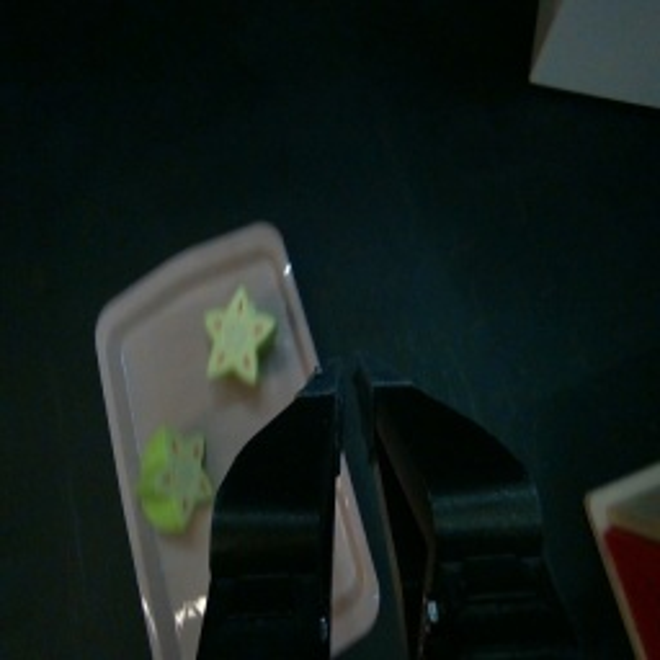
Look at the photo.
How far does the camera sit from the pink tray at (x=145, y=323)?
Roughly 0.294 meters
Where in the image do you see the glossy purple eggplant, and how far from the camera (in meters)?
This photo doesn't show any glossy purple eggplant.
